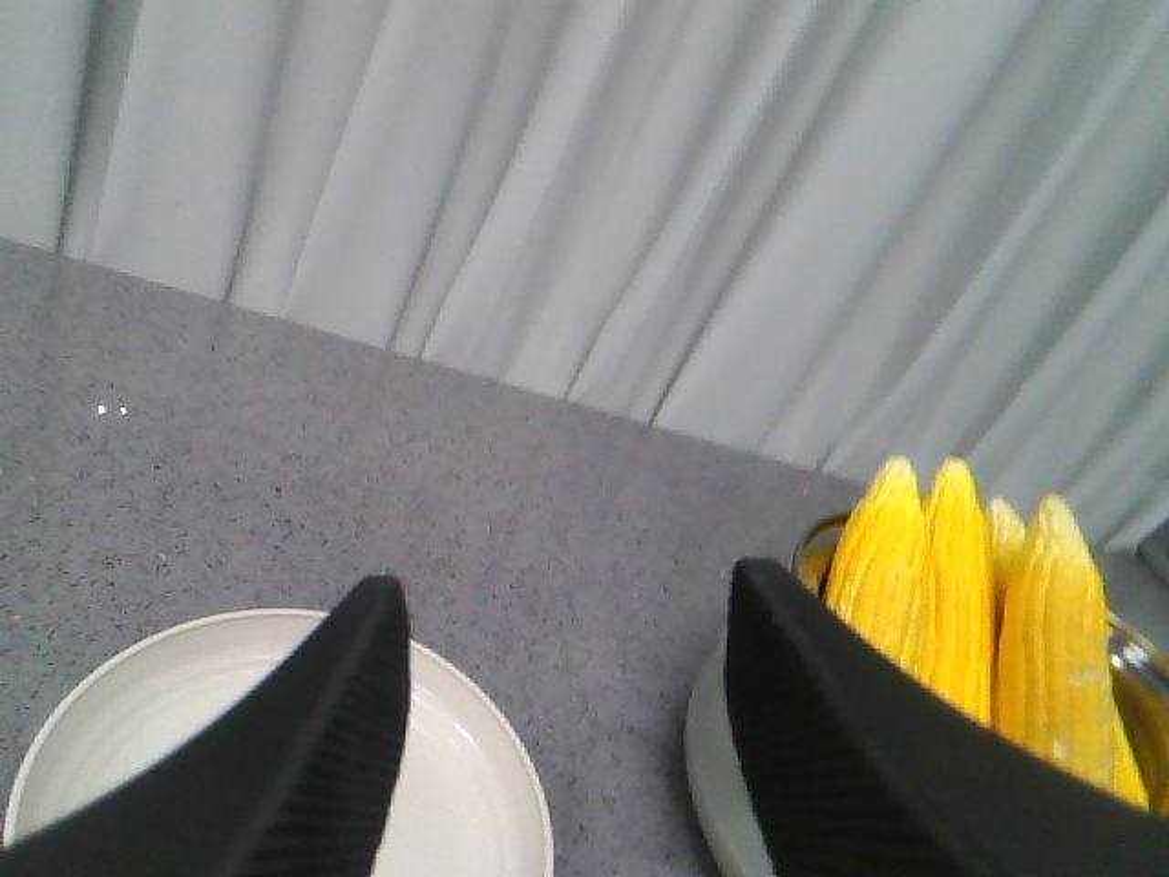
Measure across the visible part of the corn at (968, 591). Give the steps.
Actual span ≈ 2.8 cm
Opposite edges: (933, 592), (993, 591)
Apparent span = sqrt((993 - 933)^2 + (592 - 591)^2) = 60 px
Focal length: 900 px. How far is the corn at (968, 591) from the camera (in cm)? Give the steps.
Depth = focal length * actual span / apparent span = 900 * 2.8 / 60 = 42.0 cm
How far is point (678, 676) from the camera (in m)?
0.542
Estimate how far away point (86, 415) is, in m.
0.535
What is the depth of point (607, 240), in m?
0.728
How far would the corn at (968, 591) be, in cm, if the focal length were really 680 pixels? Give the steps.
Depth = focal length * actual span / apparent span = 680 * 2.8 / 60 = 31.7 cm
